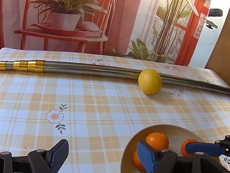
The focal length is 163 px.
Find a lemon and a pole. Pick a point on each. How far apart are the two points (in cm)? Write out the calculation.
Lemon: pixel (150, 81), depth ≈ 34.9 cm
Pole: pixel (83, 67), depth ≈ 37.5 cm
Difference in the image plane ≈ 15.5 cm
Depth difference = 37.5 − 34.9 = 2.6 cm
Straight-line distance = √(difference in the image plane² + depth difference²) = √(15.5² + 2.6²) = 15.7 cm
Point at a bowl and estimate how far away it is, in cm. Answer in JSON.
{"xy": [126, 159], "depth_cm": 21.3}
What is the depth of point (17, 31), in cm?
66.9
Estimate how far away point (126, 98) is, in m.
0.353
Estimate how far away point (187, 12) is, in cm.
64.4
